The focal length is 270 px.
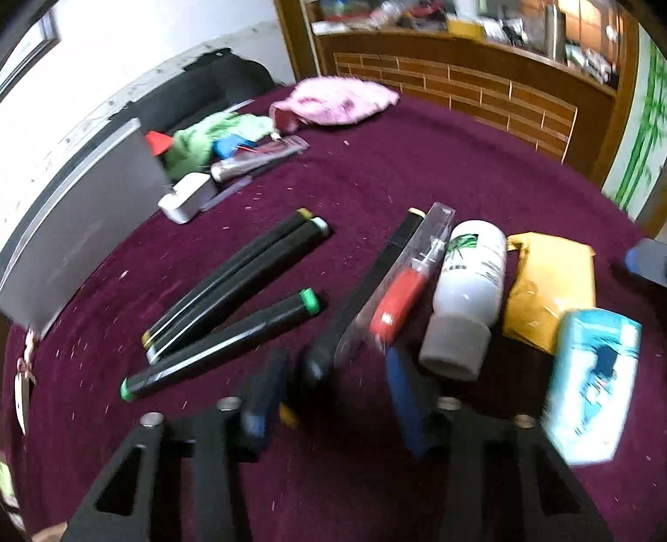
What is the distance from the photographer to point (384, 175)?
206 millimetres

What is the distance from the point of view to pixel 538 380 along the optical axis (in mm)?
97

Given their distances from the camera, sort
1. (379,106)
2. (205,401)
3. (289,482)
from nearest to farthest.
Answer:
(289,482) < (205,401) < (379,106)

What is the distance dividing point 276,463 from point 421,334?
0.314ft

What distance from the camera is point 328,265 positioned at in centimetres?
16.1

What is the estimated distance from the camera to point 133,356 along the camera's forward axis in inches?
5.73

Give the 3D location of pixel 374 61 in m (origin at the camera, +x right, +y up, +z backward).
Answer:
(0.143, 0.758, -0.733)

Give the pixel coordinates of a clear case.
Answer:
(399, 287)

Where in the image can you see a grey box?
[82,234]

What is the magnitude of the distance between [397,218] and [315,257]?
0.202ft

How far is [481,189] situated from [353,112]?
163mm

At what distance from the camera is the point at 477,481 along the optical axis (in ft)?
0.132

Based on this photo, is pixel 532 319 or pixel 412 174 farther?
pixel 412 174

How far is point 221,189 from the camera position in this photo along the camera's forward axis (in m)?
0.234

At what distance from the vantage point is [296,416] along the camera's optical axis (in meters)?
0.112

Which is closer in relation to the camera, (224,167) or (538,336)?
(538,336)

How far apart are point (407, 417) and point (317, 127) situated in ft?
0.989

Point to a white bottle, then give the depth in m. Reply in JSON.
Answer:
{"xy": [470, 287], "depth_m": 0.106}

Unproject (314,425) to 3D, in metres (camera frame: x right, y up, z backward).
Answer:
(-0.009, -0.071, -0.108)

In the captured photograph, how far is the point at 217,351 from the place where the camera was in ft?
0.417
